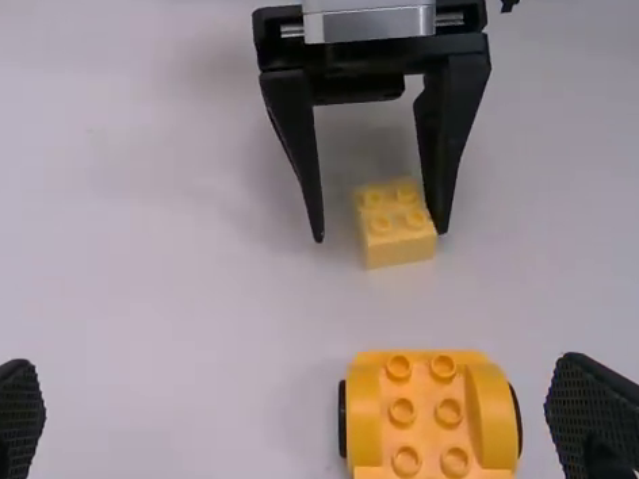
Query: Depth of the yellow lego block seen at 397,229 from the viewer (cm)?
Result: 24.0 centimetres
Query: can u tell if the yellow lego block seen at 397,229 is left or right of gripper
Result: Right
